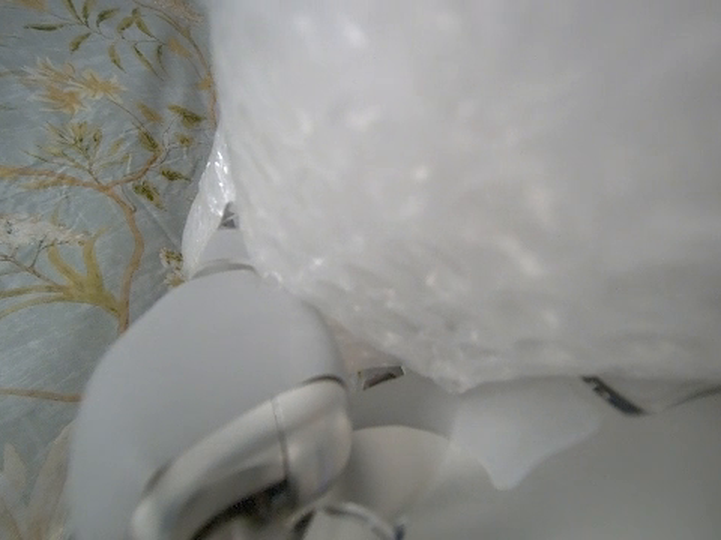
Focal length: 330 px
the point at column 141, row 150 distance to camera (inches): 20
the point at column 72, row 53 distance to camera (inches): 21
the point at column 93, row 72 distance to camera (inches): 21
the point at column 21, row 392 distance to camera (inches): 13
